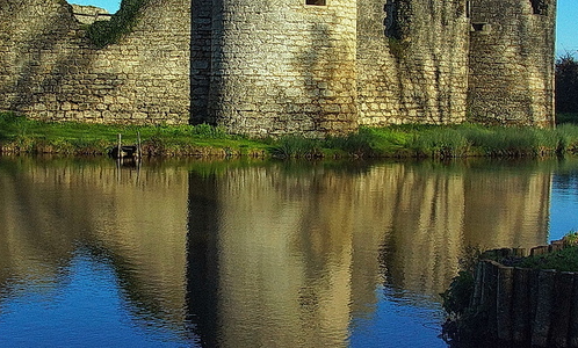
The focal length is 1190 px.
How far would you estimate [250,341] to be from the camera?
33.4 feet

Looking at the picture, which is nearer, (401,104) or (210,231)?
(210,231)

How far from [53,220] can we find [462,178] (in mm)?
12238

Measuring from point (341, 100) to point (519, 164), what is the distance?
205 inches

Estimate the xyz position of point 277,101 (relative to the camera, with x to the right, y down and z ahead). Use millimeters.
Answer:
(-301, -1956, 32228)

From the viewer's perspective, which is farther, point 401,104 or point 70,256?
point 401,104

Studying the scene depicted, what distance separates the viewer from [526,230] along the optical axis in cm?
1727

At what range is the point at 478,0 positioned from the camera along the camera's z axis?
4108cm

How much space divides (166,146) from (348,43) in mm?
5833

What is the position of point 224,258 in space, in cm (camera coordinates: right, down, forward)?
(-78, 102, 1447)

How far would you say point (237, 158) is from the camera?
3082 cm

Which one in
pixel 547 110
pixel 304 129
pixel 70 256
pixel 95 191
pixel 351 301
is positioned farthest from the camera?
pixel 547 110

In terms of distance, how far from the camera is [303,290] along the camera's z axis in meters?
12.5

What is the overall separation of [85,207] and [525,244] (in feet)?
24.2

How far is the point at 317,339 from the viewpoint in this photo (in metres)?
10.3

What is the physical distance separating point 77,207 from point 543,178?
506 inches

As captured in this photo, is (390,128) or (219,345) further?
(390,128)

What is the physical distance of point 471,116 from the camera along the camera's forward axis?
40.9 m

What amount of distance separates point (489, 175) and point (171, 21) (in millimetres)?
11233

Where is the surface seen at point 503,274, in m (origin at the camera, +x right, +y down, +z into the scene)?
(1.76, 0.82, 9.82)

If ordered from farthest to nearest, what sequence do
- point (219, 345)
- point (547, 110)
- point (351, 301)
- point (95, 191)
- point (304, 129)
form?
point (547, 110) → point (304, 129) → point (95, 191) → point (351, 301) → point (219, 345)

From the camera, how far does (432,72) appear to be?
38.8m

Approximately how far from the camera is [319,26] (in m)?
32.1
